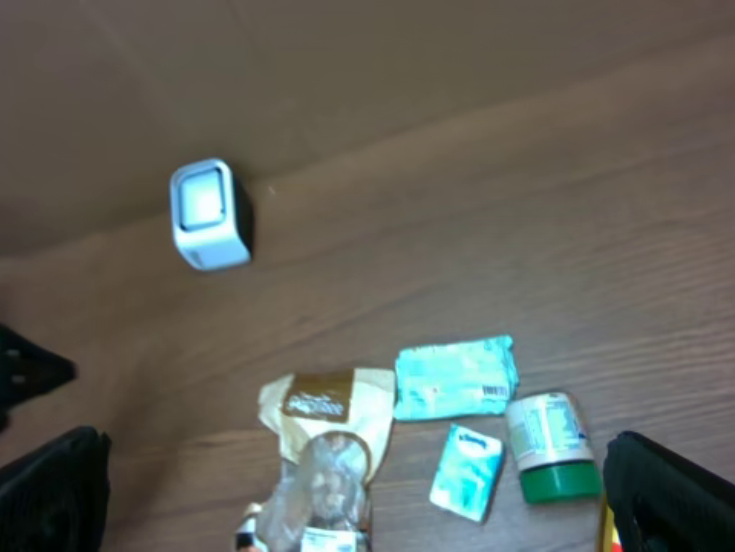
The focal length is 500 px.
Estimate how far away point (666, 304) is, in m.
0.495
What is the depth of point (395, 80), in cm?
63.9
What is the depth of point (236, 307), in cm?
65.6
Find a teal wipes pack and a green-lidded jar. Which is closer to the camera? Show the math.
Teal wipes pack: at (457, 376), depth ≈ 50.2 cm
Green-lidded jar: at (548, 436), depth ≈ 41.2 cm
Depths: 41.2 < 50.2
Closer: green-lidded jar
